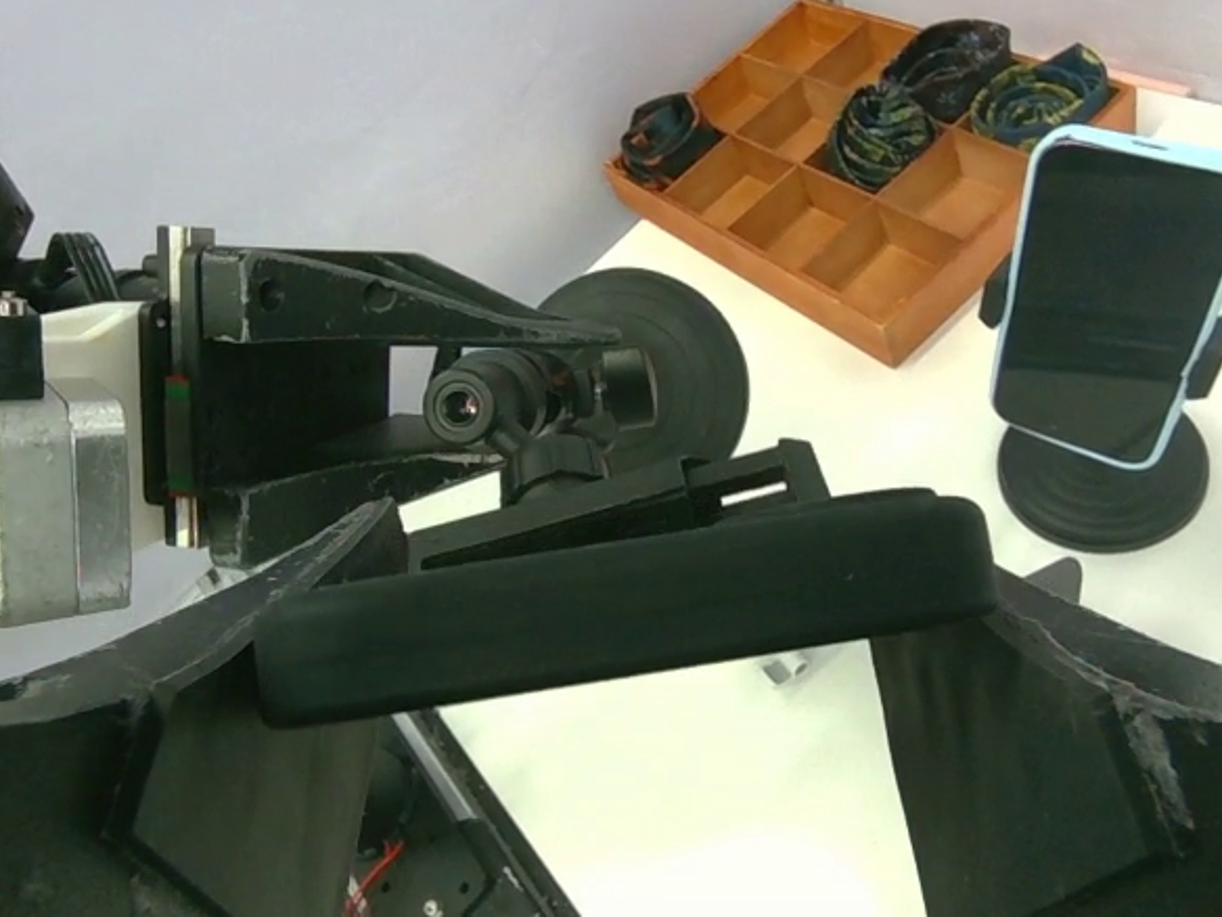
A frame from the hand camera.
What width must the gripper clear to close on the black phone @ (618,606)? 12mm.
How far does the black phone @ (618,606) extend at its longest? 71mm.
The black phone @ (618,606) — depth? 85mm.
